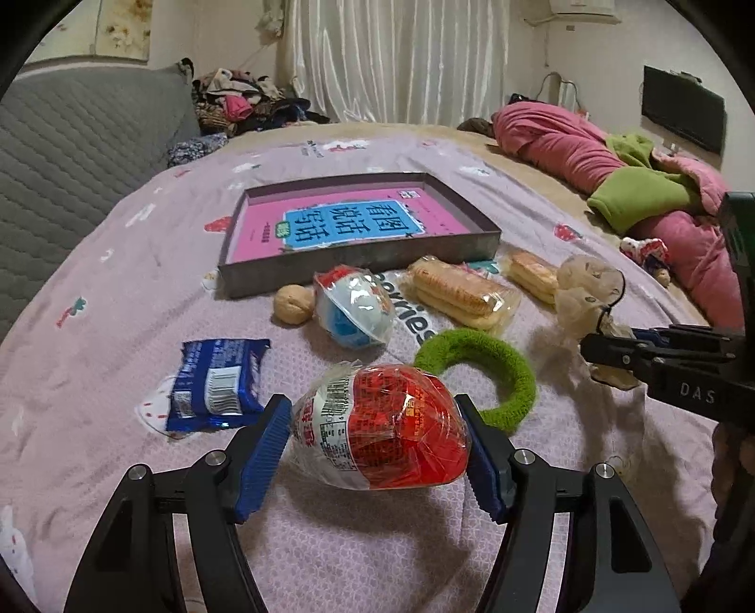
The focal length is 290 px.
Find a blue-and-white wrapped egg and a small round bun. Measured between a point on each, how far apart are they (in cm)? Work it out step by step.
Blue-and-white wrapped egg: pixel (354, 307), depth ≈ 18.6 cm
Small round bun: pixel (294, 304), depth ≈ 22.7 cm
Difference in the image plane ≈ 5.1 cm
Depth difference = 22.7 - 18.6 = 4.1 cm
Total distance = √(difference in the image plane² + depth difference²) = √(5.1² + 4.1²) = 6.5 cm
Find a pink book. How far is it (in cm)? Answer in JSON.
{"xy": [349, 222], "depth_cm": 35.7}
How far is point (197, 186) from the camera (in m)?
0.498
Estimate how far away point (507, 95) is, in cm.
217.7
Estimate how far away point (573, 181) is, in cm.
62.6
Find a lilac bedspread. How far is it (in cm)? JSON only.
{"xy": [142, 293], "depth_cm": 24.6}
